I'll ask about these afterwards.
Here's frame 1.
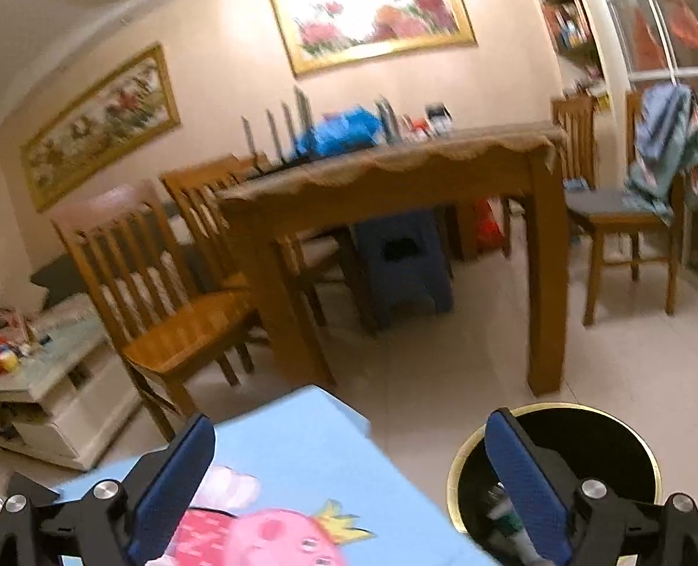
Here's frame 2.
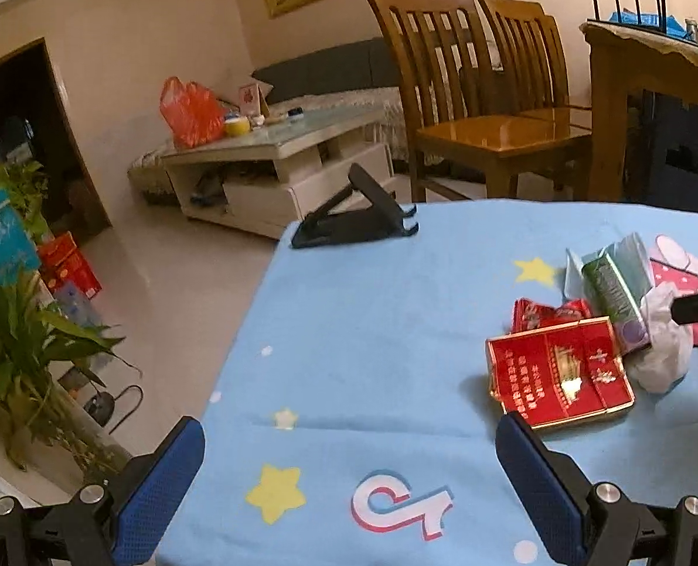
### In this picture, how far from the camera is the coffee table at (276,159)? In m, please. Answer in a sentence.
The camera is 1.2m from the coffee table at (276,159).

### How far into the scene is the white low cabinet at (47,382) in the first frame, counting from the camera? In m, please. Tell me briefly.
0.9m.

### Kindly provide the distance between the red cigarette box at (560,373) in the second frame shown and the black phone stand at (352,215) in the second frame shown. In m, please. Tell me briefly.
About 0.3m.

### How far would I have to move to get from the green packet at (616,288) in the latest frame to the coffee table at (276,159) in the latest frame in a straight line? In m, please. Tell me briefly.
Looks like 1.1m.

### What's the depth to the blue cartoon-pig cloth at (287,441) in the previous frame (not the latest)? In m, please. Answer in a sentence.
The blue cartoon-pig cloth at (287,441) in the previous frame (not the latest) sits about 0.4m away.

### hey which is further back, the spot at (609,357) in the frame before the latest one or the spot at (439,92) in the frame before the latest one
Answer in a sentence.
My answer is the spot at (439,92) in the frame before the latest one.

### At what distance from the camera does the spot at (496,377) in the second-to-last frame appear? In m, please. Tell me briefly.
Approximately 1.1m.

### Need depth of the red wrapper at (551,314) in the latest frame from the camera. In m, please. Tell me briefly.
About 0.2m from the camera.

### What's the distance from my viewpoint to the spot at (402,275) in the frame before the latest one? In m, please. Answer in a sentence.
It's 1.5m away.

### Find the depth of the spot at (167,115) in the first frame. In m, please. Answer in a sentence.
The depth is 2.1m.

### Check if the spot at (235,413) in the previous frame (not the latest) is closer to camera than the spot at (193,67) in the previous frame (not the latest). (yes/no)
yes

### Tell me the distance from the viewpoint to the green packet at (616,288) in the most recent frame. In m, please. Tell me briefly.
0.2m.

